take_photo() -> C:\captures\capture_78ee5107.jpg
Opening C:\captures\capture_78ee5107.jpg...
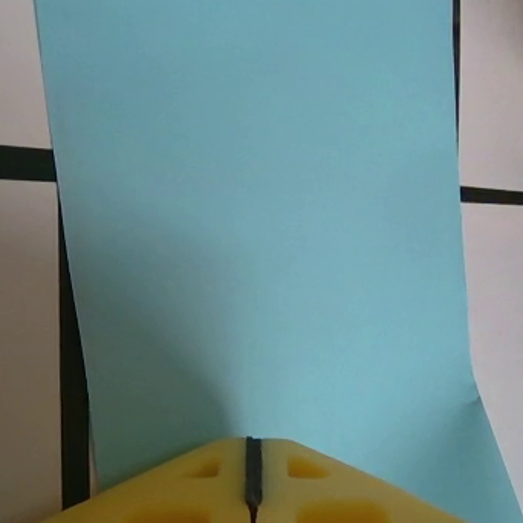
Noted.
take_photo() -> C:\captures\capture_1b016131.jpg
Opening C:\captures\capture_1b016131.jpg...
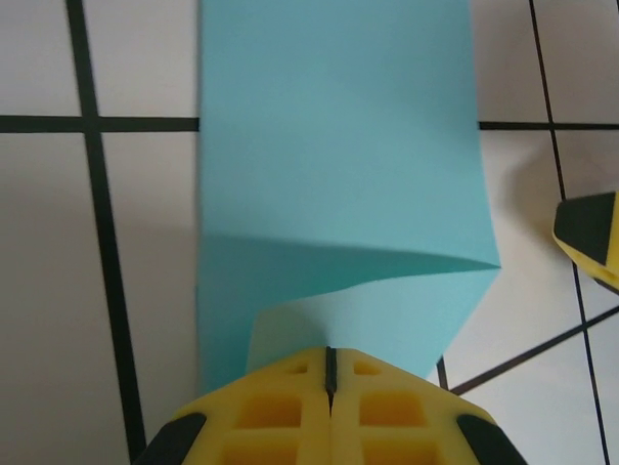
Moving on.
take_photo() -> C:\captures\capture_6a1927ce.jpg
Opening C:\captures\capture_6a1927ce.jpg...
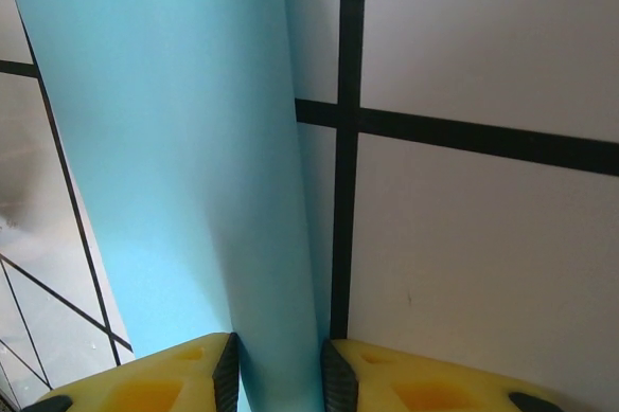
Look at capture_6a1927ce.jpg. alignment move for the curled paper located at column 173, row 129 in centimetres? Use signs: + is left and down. +2.3, -4.7
